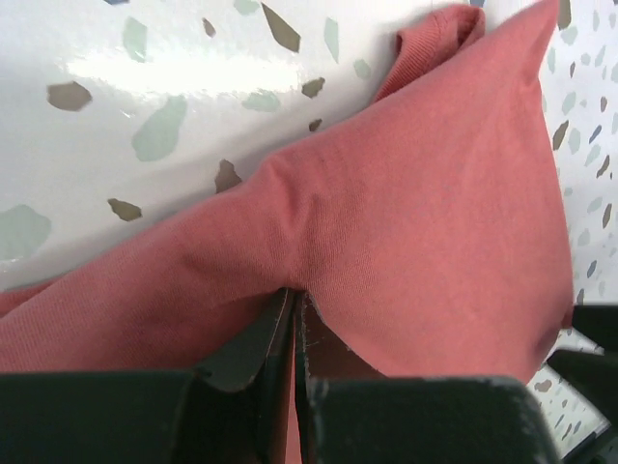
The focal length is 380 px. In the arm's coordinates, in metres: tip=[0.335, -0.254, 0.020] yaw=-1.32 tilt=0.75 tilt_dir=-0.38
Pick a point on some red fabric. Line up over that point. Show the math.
Red fabric: pixel (415, 215)
Where the gripper would land: (281, 287)
Offset right in the picture ≈ 0.060 m
Offset up in the picture ≈ 0.028 m
Picture right, in the arm's axes = (cos(yaw), sin(yaw)) = (cos(-1.32), sin(-1.32)) = (0.248, -0.969)
Picture up, in the arm's axes = (-sin(yaw), cos(yaw)) = (0.969, 0.248)
Move = offset right × picture right + offset up × picture up = 0.060 × (0.248, -0.969) + 0.028 × (0.969, 0.248) = (0.042, -0.051) m
New position = tip + move = (0.335, -0.254) + (0.042, -0.051) = (0.377, -0.305) m
Length of the move = √(0.042² + (-0.051)²) = 0.066 m
Already lined up (within 0.02 m)? 0.066 ≥ 0.02, so no
